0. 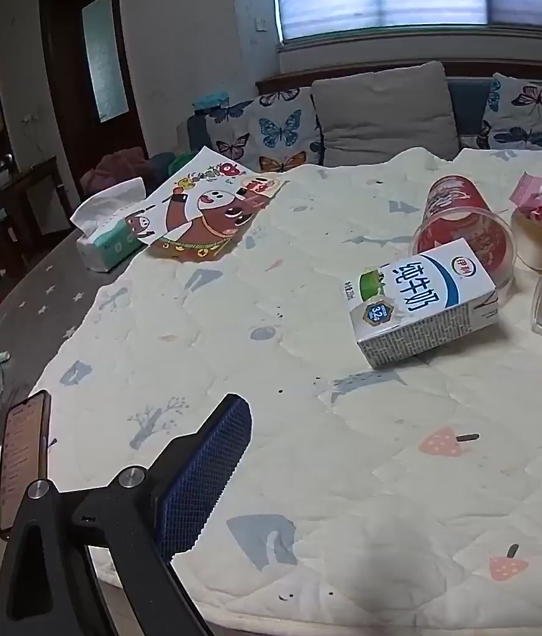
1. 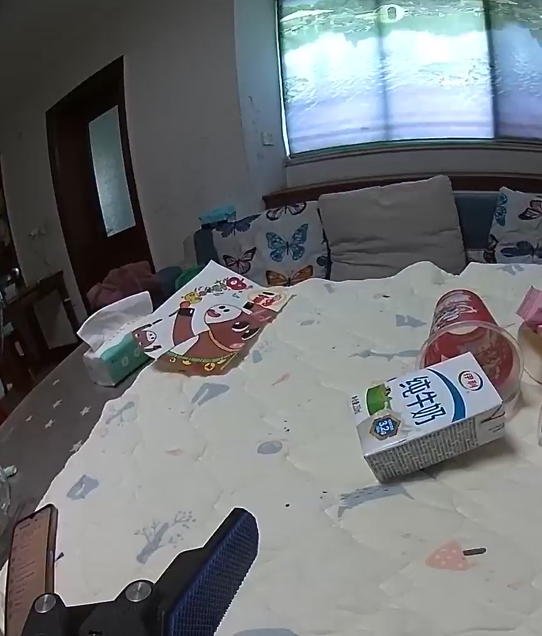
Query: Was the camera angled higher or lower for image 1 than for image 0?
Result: higher
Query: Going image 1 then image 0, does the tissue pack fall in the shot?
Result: no
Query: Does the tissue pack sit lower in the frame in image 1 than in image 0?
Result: yes
